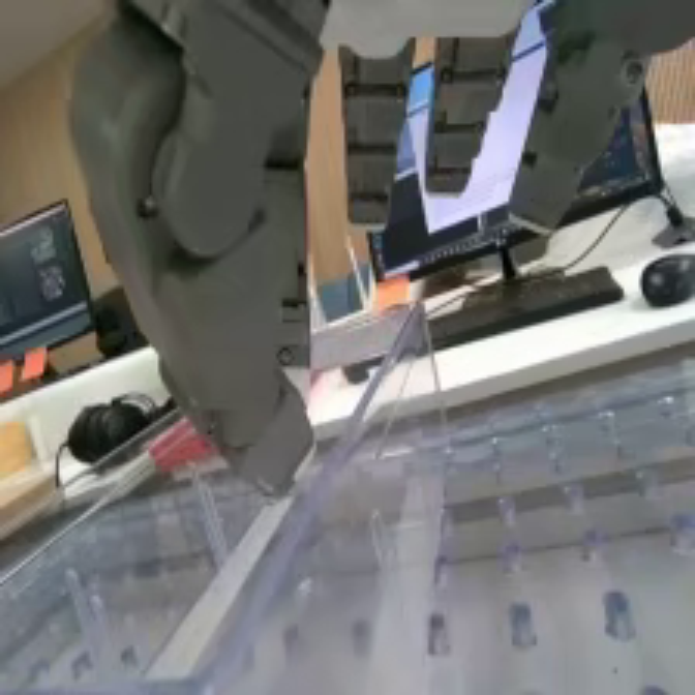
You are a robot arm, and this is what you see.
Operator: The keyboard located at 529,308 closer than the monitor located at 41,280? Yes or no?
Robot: yes
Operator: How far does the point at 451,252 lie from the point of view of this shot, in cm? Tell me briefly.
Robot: Looking through the camera, the point at 451,252 is about 88 cm away.
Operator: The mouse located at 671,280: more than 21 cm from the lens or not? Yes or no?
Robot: yes
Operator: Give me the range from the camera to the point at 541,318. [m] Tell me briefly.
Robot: From the viewpoint of this photo, the point at 541,318 is 0.64 m away.
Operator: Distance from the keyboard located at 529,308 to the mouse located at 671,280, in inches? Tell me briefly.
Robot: From the mouse located at 671,280 to the keyboard located at 529,308 it is 8 in.
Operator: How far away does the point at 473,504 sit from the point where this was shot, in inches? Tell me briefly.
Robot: The camera sees the point at 473,504 at a depth of 7 in.
